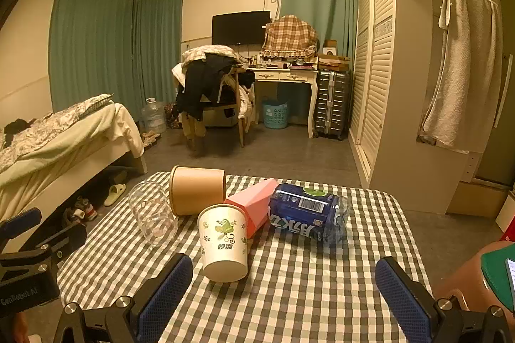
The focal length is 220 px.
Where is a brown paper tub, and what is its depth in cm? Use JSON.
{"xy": [194, 189], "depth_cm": 31.8}
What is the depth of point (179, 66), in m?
1.407
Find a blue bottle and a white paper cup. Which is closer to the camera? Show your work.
Blue bottle: pixel (309, 212), depth ≈ 29.0 cm
White paper cup: pixel (222, 224), depth ≈ 25.3 cm
Depths: 25.3 < 29.0
Closer: white paper cup
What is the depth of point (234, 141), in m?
2.054
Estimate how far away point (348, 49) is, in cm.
199.0
